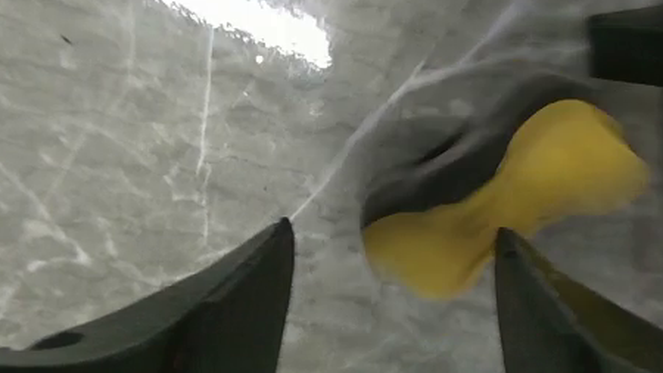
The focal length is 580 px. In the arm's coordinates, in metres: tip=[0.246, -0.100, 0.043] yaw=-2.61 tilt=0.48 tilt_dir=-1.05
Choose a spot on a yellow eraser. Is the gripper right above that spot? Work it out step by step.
Yellow eraser: pixel (500, 201)
Where the gripper would land: (397, 191)
Offset right in the image ≈ 0.028 m
Offset up in the image ≈ 0.008 m
Image right, in the arm's axes = (cos(yaw), sin(yaw)) = (cos(-2.61), sin(-2.61)) = (-0.862, -0.507)
Image up, in the arm's axes = (-sin(yaw), cos(yaw)) = (0.507, -0.862)
Move = offset right × image right + offset up × image up = 0.028 × (-0.862, -0.507) + 0.008 × (0.507, -0.862) = (-0.020, -0.021) m
New position = tip + move = (0.246, -0.100) + (-0.020, -0.021) = (0.226, -0.121) m
Length of the move = √((-0.020)² + (-0.021)²) = 0.029 m
Lined up (within 0.02 m)? 0.029 ≥ 0.02, so no
